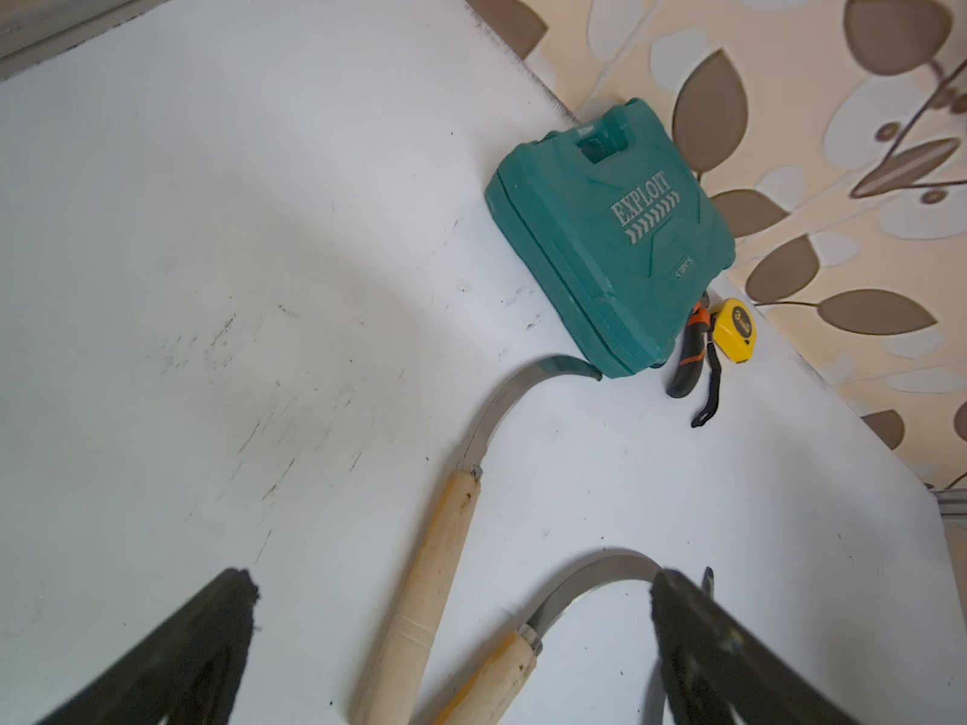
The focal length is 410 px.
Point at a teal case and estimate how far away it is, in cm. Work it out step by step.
Position in the image: (609, 220)
Endpoints: (552, 133), (681, 330)
Span in pixels = √((681 - 552)² + (330 - 133)²) = 235 px
True span ≈ 18.2 cm
Distance = focal length · true span / span in pixels = 410 · 18.2 / 235 = 31.8 cm
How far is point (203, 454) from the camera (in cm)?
19.7
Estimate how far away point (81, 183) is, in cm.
20.7
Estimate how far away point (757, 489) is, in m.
0.415
